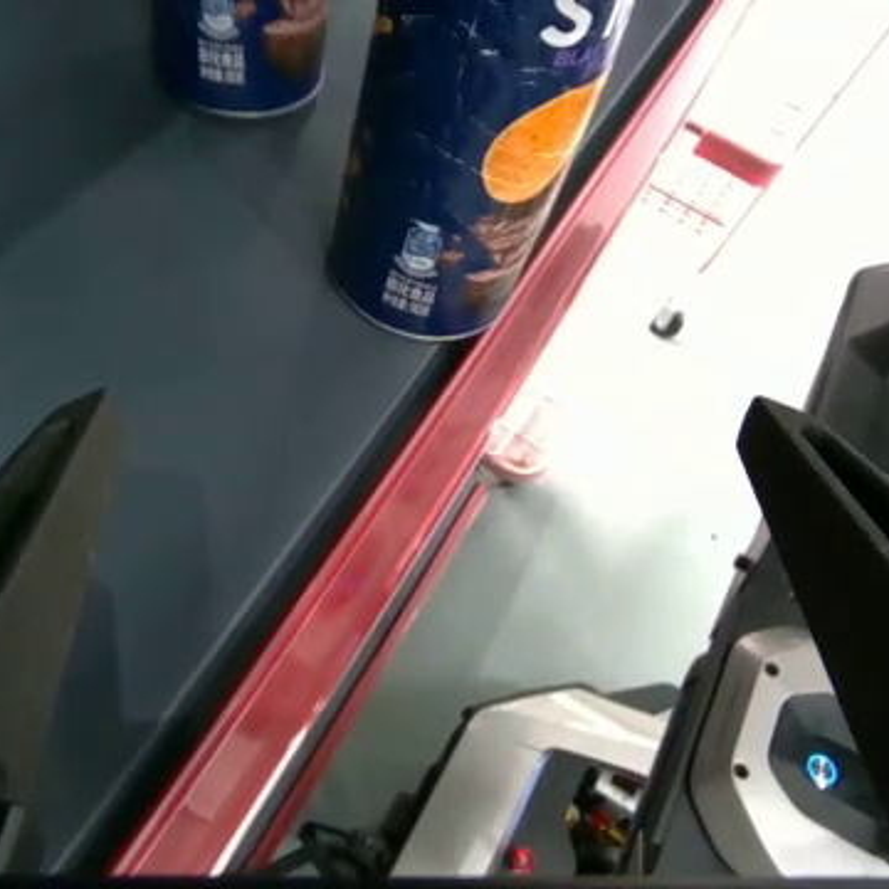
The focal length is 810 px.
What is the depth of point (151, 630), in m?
0.21
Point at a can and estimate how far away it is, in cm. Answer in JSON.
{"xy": [487, 70], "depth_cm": 19.2}
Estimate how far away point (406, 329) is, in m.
0.27
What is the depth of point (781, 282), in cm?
177.2
